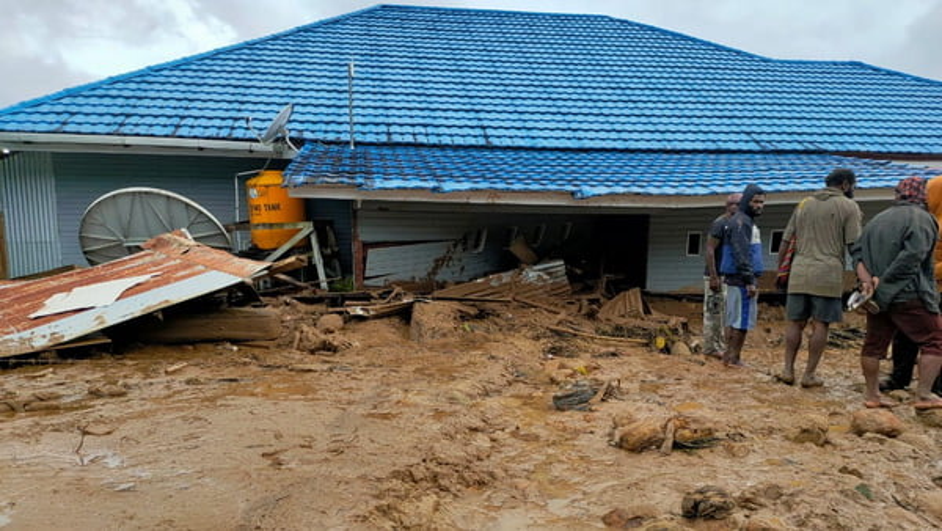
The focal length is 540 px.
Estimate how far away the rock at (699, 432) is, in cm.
352.5
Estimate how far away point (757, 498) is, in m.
2.809
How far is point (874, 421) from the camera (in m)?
3.748
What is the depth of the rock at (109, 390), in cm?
422.3
